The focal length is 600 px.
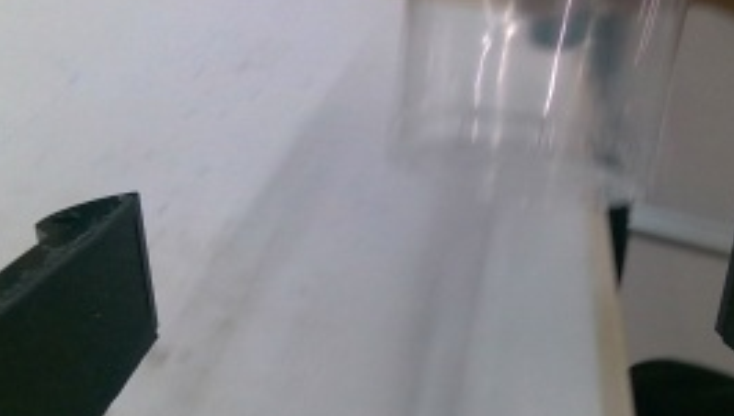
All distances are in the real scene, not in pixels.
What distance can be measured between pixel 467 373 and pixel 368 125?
6.84 inches

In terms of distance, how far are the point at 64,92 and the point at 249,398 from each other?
0.795 ft

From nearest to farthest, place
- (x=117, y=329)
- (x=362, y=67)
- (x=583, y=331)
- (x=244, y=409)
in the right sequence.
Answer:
(x=117, y=329) → (x=244, y=409) → (x=583, y=331) → (x=362, y=67)

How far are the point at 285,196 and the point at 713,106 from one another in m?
1.942

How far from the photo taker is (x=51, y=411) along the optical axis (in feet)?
0.223

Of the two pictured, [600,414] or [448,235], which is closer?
[600,414]

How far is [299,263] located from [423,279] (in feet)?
0.180

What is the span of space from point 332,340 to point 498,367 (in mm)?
65

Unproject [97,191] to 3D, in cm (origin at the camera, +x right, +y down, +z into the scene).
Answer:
(-12.9, -0.8, 29.1)

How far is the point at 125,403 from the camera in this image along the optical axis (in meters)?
0.206

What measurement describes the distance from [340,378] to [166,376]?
62 mm

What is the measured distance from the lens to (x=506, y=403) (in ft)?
0.713

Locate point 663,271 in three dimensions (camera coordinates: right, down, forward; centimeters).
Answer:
(61.4, 13.1, 122.1)

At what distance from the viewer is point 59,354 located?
0.070 m

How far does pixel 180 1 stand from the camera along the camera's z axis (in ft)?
1.541

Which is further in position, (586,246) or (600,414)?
(586,246)

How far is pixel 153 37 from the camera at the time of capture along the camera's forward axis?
0.420m

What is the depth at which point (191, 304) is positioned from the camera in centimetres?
24.2

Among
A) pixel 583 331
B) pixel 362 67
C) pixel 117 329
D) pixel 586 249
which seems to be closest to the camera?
pixel 117 329

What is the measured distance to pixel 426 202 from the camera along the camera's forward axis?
30.3 cm

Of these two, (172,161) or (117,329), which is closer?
(117,329)

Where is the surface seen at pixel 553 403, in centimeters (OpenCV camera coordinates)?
(6.9, 7.2, 21.9)

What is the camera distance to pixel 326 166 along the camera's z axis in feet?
1.049
